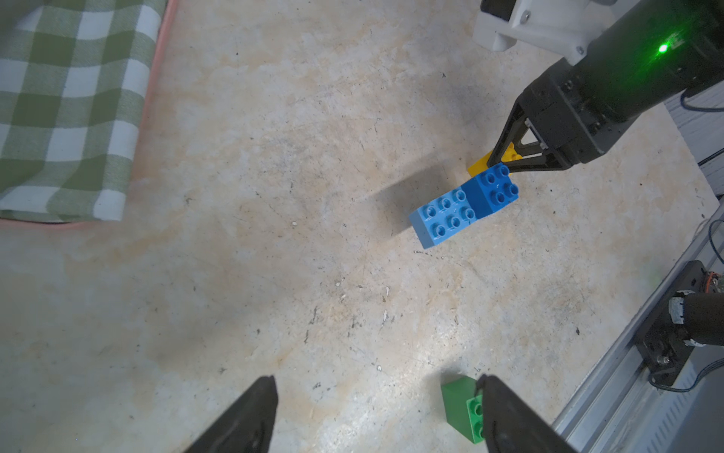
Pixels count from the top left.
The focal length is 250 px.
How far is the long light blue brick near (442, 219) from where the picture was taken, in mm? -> It's 203 millimetres away.
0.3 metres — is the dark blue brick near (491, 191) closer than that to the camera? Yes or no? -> Yes.
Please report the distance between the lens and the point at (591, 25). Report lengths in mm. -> Close to 176 millimetres.
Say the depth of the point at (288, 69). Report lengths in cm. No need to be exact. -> It's roughly 25 centimetres from the lens.
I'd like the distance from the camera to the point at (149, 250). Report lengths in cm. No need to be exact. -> It's roughly 19 centimetres from the lens.
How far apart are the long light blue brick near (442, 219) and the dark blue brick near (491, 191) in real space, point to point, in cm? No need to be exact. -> 4 centimetres
